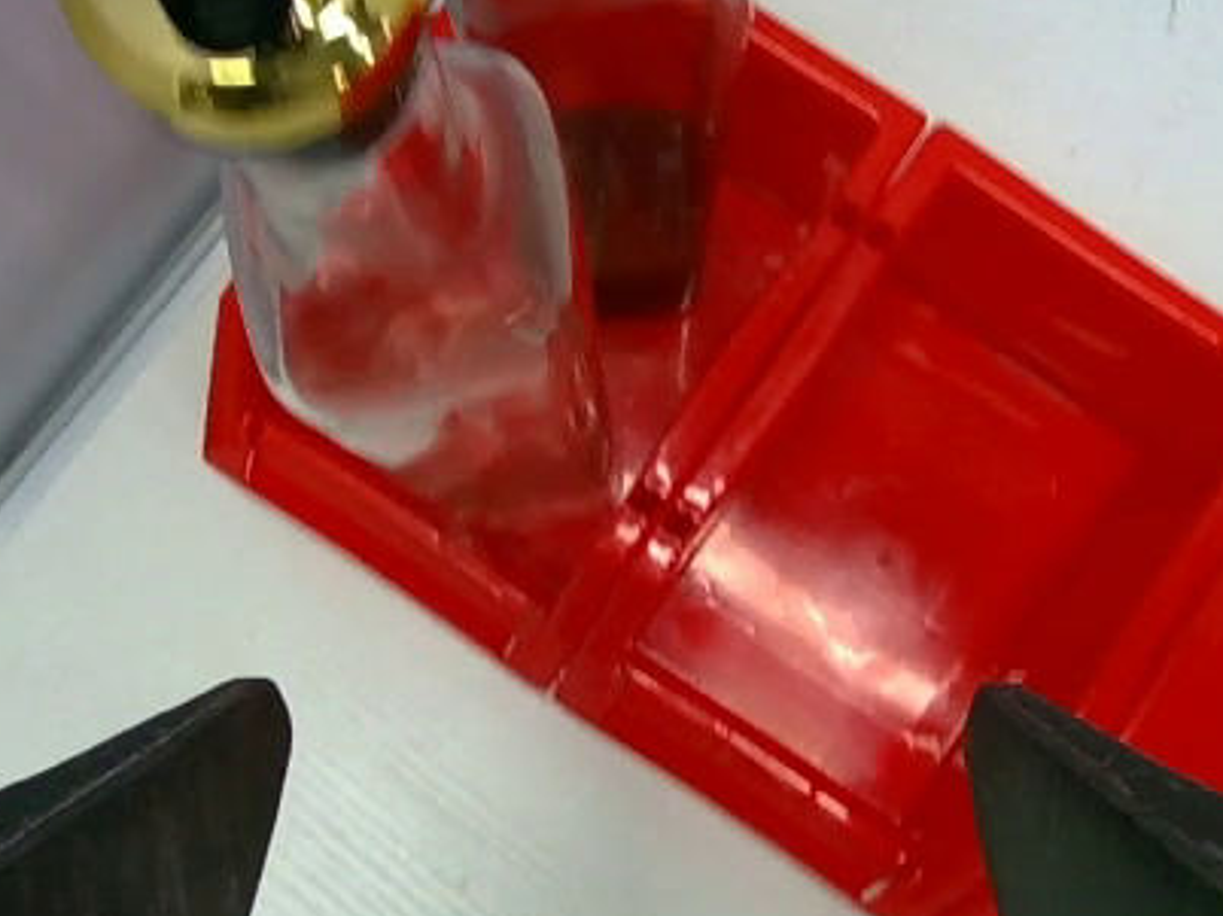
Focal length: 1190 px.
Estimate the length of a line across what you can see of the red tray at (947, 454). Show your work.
Actual size ~ 17.6 cm
Edges: (750, 823), (1130, 257)
Apparent size = sqrt((1130 - 750)**2 + (823 - 257)**2) = 682 px
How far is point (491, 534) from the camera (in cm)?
32.2
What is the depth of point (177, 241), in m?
0.394
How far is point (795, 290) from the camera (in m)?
0.297
